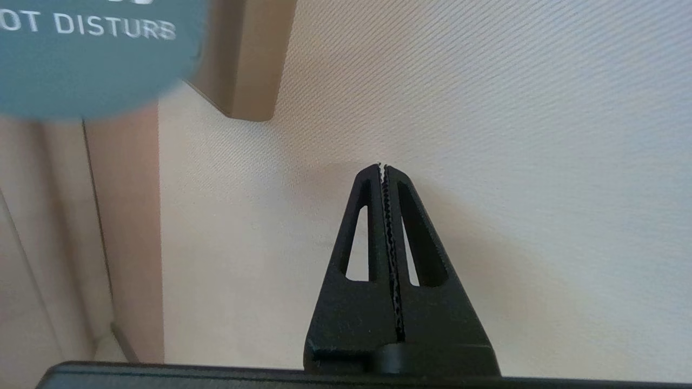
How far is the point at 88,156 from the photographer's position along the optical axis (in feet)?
1.75

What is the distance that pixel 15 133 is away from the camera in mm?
434

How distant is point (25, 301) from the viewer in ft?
1.90

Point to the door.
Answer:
[447, 108]

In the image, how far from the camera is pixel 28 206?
49.3 cm

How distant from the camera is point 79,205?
1.842ft

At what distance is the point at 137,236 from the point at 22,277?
23.0cm

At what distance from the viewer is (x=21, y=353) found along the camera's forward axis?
636mm

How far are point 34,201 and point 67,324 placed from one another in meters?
0.32

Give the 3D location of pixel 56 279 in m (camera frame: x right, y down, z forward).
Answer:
(-0.506, 0.148, 0.596)

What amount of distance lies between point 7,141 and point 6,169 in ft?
0.14

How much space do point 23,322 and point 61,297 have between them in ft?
0.20

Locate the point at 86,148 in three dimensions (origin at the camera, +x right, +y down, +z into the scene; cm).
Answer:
(-39.9, -7.0, 52.5)

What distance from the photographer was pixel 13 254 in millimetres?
519

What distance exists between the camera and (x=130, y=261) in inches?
22.46
